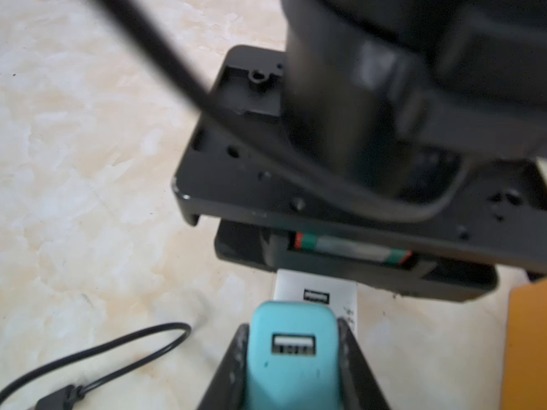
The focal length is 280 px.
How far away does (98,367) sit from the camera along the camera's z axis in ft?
0.472

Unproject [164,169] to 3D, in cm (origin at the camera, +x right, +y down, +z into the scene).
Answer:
(-7.7, -2.4, 20.2)

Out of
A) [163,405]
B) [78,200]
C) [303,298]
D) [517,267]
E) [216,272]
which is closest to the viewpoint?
[517,267]

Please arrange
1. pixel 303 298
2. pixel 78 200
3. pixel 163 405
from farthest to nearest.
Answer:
pixel 78 200 > pixel 163 405 > pixel 303 298

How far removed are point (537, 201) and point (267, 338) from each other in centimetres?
8.3

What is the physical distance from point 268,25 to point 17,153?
0.836ft

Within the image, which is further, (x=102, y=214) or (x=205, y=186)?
(x=102, y=214)

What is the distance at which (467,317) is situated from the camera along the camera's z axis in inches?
6.04

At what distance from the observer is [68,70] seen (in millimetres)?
257

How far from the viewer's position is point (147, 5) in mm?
321

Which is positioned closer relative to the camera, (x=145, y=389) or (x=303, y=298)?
(x=303, y=298)

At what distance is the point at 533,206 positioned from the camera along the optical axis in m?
0.071

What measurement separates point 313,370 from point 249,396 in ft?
0.059

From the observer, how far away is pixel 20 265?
0.551 ft

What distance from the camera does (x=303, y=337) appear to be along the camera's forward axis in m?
0.083

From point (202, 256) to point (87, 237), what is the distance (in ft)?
0.234

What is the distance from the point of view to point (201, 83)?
0.169 ft

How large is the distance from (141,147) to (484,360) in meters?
0.247

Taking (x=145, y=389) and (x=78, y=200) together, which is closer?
(x=145, y=389)

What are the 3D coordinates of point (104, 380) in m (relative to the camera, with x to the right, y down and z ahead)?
(-0.079, 0.076, 0.140)

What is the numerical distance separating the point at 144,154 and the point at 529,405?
0.251m

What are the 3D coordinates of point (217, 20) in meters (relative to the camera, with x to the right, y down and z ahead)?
(-0.063, -0.194, 0.305)

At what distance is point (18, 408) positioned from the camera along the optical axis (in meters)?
0.136
